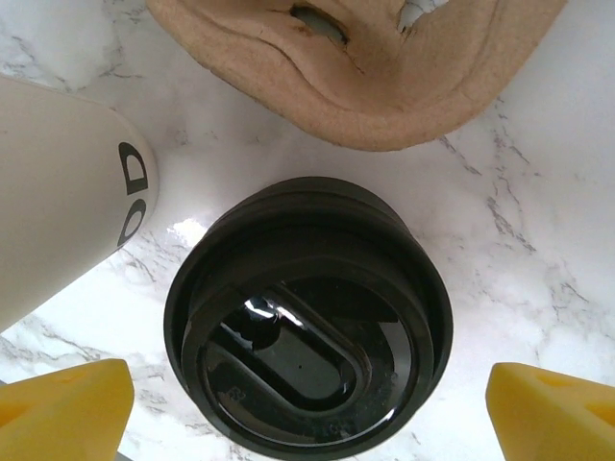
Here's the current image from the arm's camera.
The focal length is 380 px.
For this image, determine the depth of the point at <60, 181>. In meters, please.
0.10 m
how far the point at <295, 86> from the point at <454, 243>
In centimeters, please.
10 cm
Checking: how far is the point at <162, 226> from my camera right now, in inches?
7 in
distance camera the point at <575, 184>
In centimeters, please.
14 cm
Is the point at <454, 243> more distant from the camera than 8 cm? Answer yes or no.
yes
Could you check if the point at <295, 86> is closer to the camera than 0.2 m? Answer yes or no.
yes
